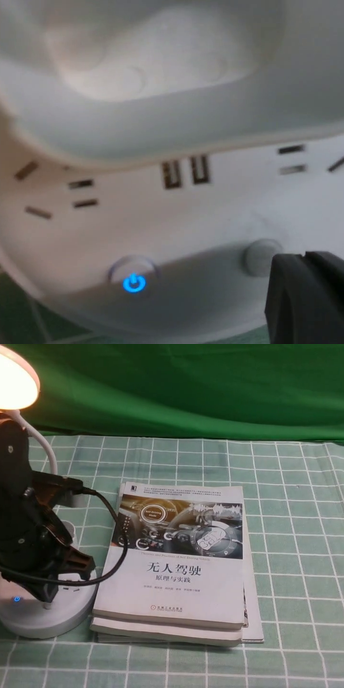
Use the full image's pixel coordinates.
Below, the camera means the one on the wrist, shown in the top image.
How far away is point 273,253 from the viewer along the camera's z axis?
0.140 metres

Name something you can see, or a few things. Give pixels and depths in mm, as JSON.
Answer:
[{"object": "plain round button", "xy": [257, 255], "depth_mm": 140}, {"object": "blue-lit power button", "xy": [133, 282], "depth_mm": 136}, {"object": "cup holder", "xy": [168, 76], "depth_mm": 119}]

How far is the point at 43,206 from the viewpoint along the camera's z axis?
125 millimetres

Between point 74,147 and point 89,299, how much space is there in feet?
0.267

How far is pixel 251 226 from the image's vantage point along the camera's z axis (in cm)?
13.8

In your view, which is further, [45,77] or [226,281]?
[226,281]

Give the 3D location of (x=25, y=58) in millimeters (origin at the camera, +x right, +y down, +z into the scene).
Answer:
(-29, -23, 85)

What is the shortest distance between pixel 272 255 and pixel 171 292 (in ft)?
0.115

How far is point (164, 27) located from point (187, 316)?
0.305ft

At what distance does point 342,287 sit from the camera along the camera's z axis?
0.329 feet

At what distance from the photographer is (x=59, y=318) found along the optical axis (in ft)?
0.567

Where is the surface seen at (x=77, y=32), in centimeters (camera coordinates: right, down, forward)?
(-2.5, -3.6, 11.2)

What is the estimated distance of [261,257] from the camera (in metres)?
0.140

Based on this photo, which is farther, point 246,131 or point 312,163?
point 312,163

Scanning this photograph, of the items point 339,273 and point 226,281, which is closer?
point 339,273

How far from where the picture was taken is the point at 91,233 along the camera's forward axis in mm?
130

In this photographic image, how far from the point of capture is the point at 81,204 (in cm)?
12.6
